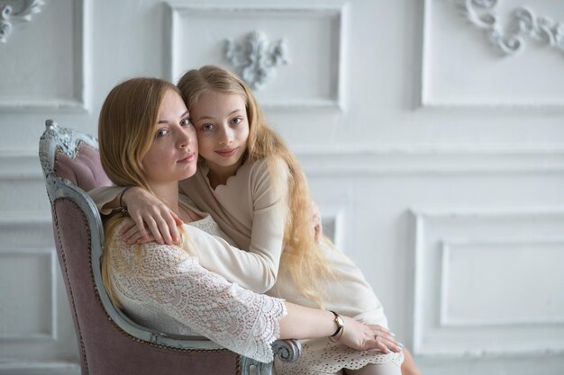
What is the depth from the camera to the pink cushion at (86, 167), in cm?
336.2
